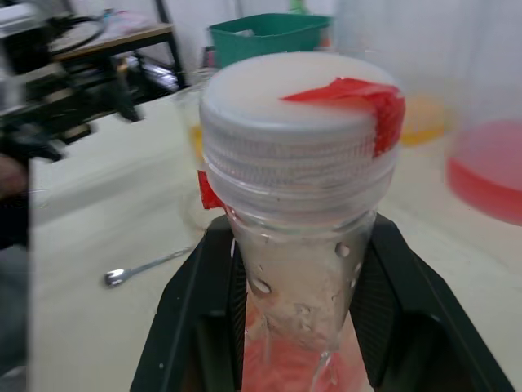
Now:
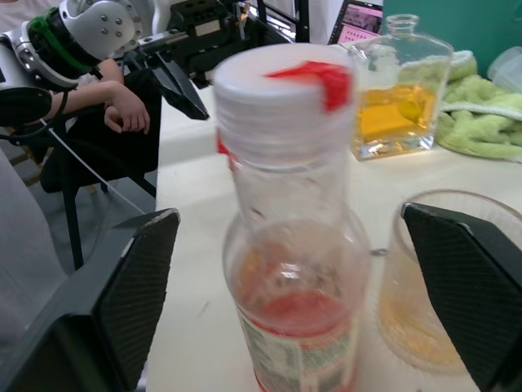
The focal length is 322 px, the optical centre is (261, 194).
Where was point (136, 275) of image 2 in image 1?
on the gripper
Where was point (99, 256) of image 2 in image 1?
on the gripper
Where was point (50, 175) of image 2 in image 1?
out of view
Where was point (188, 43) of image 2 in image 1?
[40, 110]
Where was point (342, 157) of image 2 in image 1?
moved
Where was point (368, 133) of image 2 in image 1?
hidden
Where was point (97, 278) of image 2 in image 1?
on the gripper
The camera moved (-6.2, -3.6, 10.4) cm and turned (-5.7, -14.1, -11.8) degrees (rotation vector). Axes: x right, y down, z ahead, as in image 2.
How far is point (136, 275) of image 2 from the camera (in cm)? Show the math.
Same point in image 1: it moves with the camera, so can't triangulate
Depth ~ 7.0 cm
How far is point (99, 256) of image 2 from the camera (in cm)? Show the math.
Same point in image 1: it moves with the camera, so can't triangulate
Depth ~ 6.8 cm
